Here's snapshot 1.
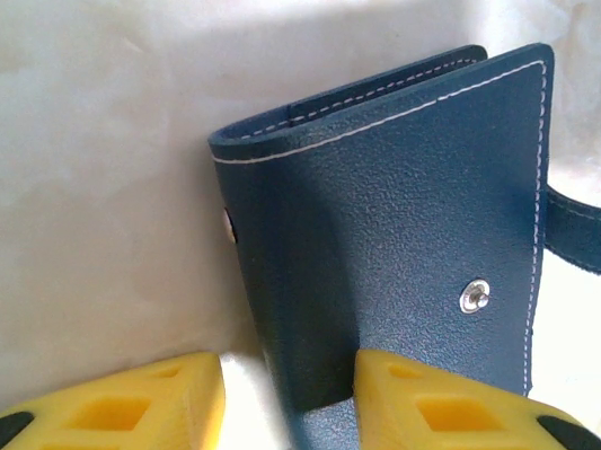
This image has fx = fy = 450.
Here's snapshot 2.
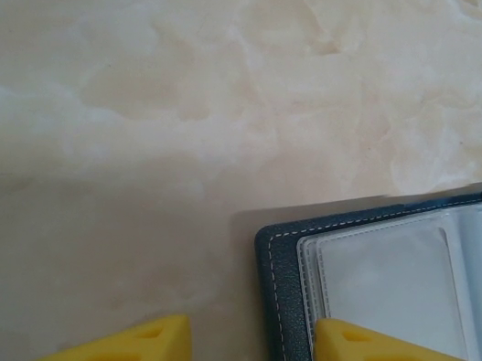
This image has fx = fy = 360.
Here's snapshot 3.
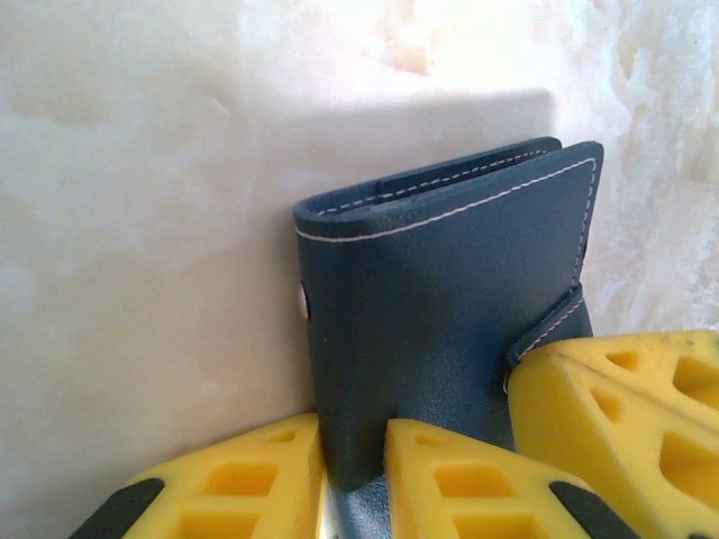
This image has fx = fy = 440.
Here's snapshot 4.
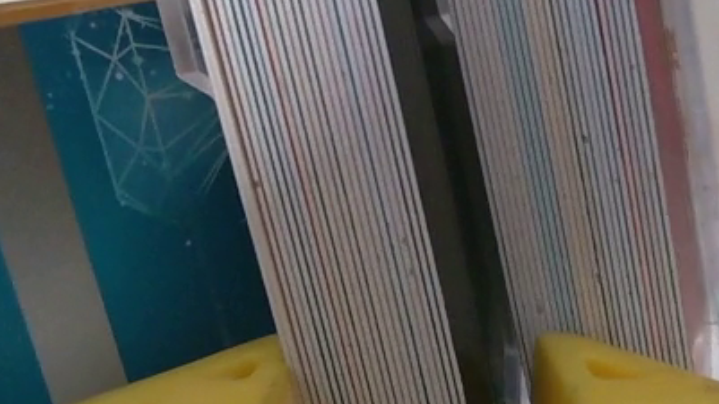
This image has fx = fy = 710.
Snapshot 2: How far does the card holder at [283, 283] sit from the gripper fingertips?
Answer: approx. 0.7 inches
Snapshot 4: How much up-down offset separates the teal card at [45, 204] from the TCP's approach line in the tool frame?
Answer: up by 1.1 inches
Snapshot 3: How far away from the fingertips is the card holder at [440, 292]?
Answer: approx. 1.5 inches
